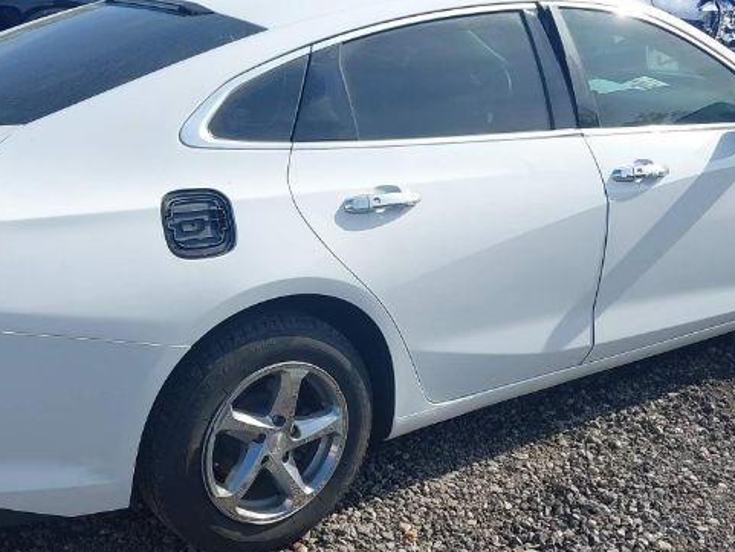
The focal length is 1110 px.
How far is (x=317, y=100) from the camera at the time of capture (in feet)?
10.6

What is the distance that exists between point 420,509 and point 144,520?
87cm

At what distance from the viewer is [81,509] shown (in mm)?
2837

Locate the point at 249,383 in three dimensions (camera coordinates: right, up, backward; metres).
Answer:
(-0.32, -0.29, -2.97)

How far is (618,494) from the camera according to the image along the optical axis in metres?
3.66

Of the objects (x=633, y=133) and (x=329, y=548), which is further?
(x=633, y=133)

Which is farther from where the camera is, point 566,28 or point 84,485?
point 566,28

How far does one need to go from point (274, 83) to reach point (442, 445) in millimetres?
1495

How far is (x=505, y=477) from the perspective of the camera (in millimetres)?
3741

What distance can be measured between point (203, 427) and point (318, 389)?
0.41 meters

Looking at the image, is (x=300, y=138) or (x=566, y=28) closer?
(x=300, y=138)

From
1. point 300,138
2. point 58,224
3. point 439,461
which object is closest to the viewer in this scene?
point 58,224

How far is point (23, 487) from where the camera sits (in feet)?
8.89

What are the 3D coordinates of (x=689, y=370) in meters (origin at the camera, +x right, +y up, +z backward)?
(1.33, -0.39, -4.66)

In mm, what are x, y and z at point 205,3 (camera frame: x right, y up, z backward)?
(-532, 892, -3617)

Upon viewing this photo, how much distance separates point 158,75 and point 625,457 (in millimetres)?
2078

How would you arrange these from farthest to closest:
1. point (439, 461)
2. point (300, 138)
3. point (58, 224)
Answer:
point (439, 461) > point (300, 138) > point (58, 224)

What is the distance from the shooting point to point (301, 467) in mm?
3262

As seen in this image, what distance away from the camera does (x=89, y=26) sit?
11.9 feet

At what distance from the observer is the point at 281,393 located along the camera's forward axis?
10.0 feet

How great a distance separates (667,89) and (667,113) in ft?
0.38

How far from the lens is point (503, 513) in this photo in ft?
11.6

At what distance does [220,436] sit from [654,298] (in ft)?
5.91
